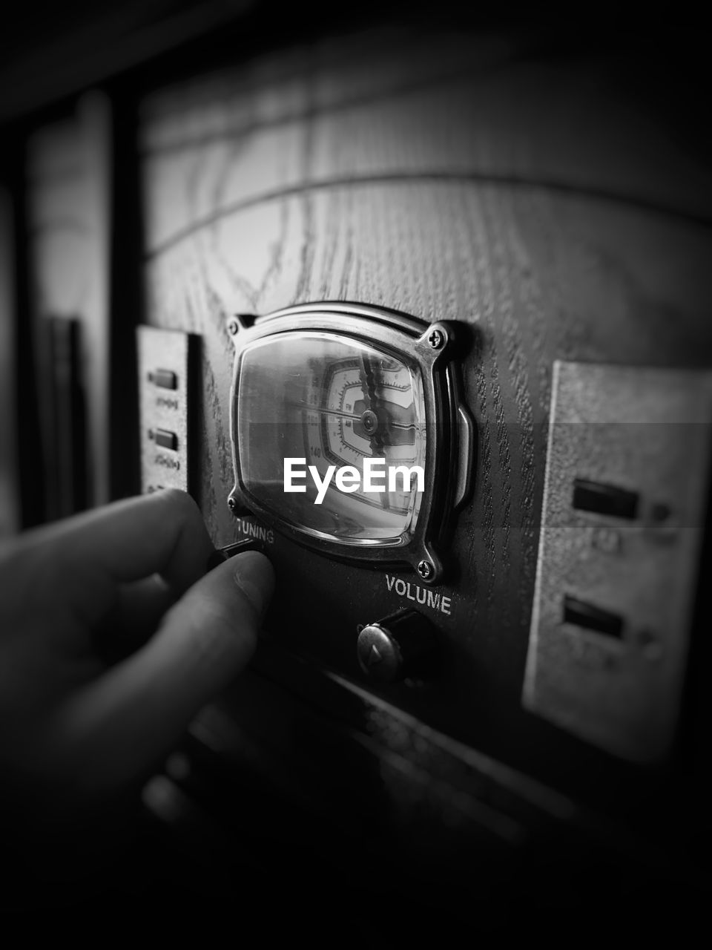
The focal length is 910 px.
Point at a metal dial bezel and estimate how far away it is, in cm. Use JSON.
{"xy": [437, 421], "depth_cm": 29.3}
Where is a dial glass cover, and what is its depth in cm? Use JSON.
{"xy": [332, 434], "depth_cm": 33.1}
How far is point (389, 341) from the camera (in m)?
0.303
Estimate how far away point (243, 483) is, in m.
0.372
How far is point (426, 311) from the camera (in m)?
0.297
